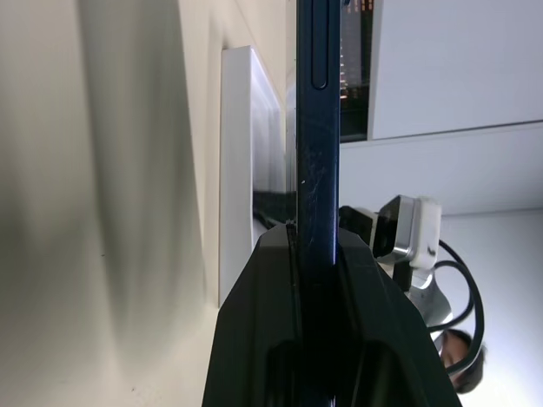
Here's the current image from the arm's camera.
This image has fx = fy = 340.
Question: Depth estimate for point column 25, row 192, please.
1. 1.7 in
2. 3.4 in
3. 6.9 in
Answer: 2

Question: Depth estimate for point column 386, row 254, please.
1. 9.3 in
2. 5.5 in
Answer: 1

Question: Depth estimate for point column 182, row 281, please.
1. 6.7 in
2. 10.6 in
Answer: 1

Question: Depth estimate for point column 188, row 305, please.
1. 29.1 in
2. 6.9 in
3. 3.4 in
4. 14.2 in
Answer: 2

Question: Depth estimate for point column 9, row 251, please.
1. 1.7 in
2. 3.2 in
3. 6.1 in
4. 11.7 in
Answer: 2

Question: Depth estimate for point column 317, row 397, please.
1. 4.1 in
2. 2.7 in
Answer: 2

